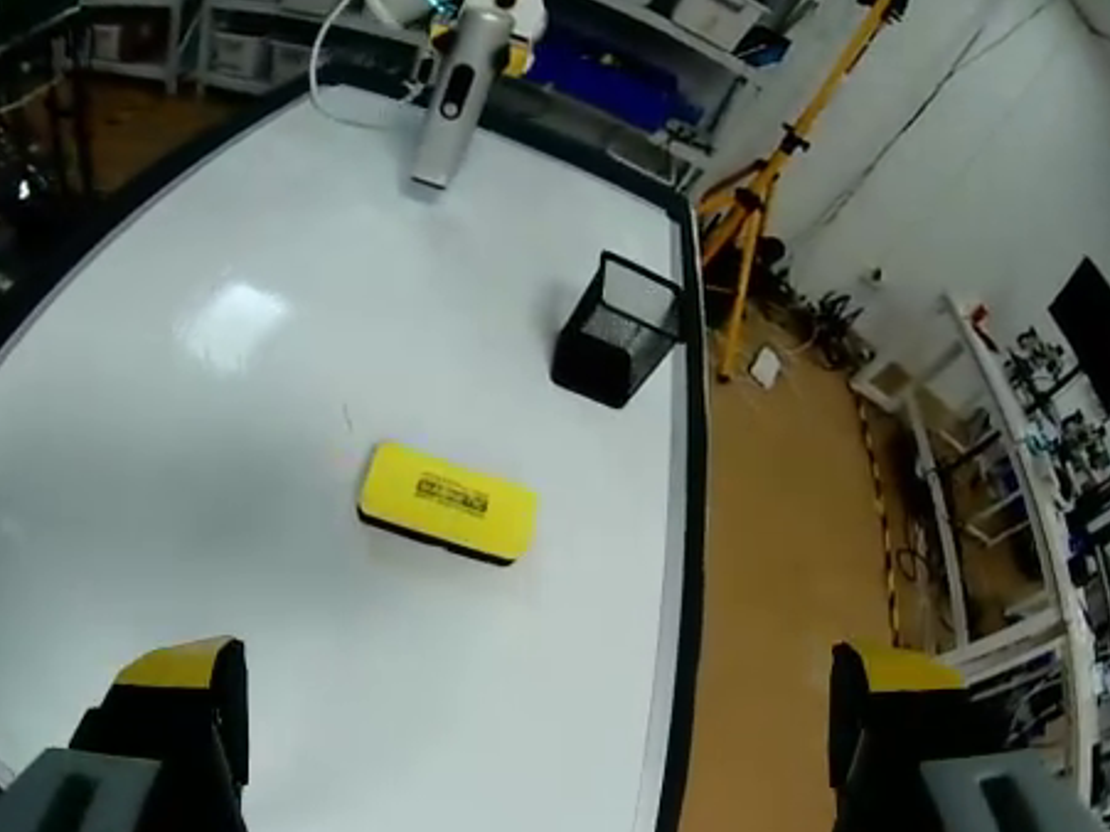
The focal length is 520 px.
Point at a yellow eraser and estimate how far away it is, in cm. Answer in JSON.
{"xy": [419, 498], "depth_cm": 31.3}
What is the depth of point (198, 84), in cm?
170.8
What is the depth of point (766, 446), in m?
1.764
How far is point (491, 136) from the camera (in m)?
0.671
